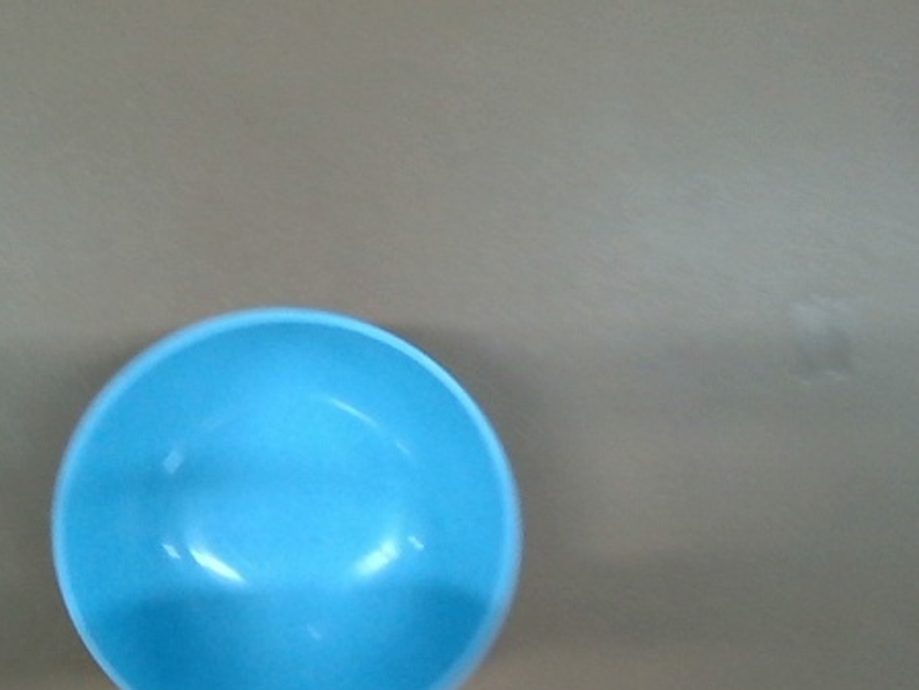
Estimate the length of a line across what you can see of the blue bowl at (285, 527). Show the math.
Real span ≈ 13.5 cm
Opposite edges: (54, 533), (518, 533)
Apparent span = 518 - 54 = 464 px
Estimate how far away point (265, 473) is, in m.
0.268
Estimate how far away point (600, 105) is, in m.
0.268
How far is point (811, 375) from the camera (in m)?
0.290
